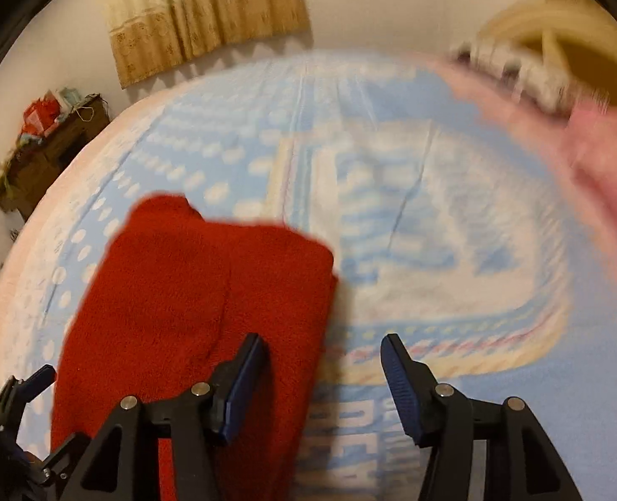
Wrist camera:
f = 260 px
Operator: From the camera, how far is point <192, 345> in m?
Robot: 0.126 metres
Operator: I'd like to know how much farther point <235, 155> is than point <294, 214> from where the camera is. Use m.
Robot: 0.081 metres
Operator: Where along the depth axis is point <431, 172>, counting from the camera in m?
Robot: 0.243 metres
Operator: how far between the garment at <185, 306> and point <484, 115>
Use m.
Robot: 0.534 metres
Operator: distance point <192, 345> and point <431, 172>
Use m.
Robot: 0.264 metres
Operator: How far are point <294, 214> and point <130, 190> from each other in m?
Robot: 0.289 metres
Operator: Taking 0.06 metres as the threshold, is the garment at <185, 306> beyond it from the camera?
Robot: yep
